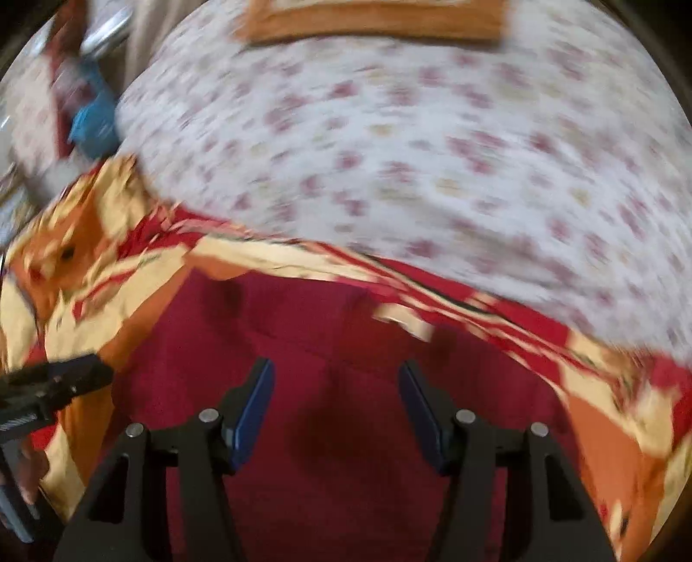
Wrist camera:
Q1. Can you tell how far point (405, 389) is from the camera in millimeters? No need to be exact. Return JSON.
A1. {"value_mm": 103}

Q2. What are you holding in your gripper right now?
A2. Nothing, the jaws are open.

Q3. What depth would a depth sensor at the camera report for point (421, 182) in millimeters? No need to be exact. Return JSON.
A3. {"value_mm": 259}

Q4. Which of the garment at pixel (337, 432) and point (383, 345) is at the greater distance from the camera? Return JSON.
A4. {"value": "point (383, 345)"}

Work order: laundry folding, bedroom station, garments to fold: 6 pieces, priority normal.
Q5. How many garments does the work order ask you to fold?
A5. The work order asks for 6 pieces to be folded.

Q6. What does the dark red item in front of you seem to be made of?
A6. Soft fabric.

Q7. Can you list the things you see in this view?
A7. I see a dark red piece of cloth, a patterned red, orange and yellow cloth, a white floral fabric, an orange-brown edged item at the top, a blue object at the upper left, and black gripper parts.

